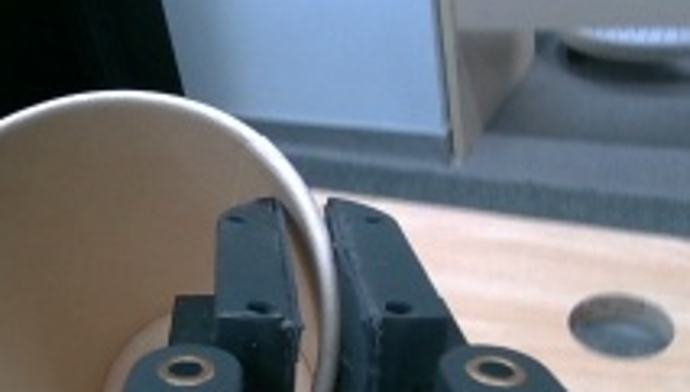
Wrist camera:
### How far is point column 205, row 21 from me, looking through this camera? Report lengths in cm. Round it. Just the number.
186

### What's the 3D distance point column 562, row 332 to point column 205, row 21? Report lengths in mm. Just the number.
1637

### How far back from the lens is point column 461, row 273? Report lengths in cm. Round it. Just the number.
45

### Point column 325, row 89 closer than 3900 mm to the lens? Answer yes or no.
Yes.

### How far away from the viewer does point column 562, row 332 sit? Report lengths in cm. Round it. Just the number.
40

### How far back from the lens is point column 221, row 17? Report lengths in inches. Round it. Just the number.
72

